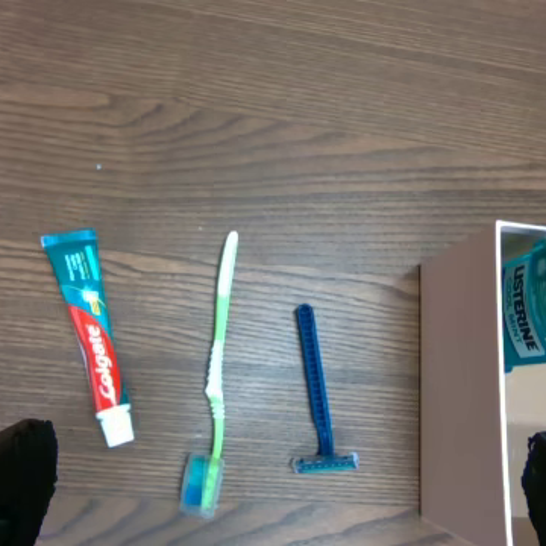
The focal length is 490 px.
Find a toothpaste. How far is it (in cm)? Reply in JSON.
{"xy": [69, 247], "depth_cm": 32.7}
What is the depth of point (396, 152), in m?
0.406
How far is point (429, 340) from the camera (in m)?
0.354
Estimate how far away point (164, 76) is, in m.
0.382
